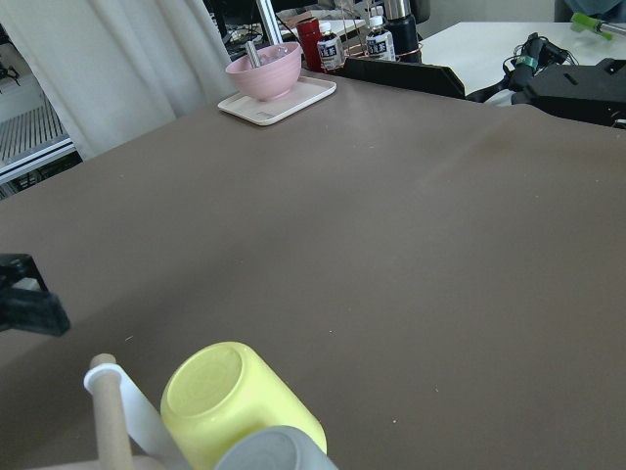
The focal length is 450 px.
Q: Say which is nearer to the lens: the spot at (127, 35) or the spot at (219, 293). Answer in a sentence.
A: Out of the spot at (127, 35) and the spot at (219, 293), closest to the camera is the spot at (219, 293).
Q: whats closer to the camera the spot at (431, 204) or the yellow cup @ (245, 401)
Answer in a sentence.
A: Out of the spot at (431, 204) and the yellow cup @ (245, 401), closest to the camera is the yellow cup @ (245, 401).
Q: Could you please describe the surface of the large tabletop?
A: The tabletop looks smooth and plain, with just a few tiny specks on it.
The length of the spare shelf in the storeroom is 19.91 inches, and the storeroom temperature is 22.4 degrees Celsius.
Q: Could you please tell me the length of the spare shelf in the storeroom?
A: The spare shelf in the storeroom is 19.91 inches long.
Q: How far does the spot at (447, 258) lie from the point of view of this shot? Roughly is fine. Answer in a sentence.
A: The distance from the camera to the spot at (447, 258) is 50 cm.
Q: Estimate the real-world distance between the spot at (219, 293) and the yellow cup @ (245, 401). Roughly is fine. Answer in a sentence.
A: The 3D distance between the spot at (219, 293) and the yellow cup @ (245, 401) comes to 36 cm.
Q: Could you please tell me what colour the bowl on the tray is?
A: The bowl on the tray is pink.
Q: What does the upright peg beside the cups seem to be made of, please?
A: The peg appears to be made of wood.
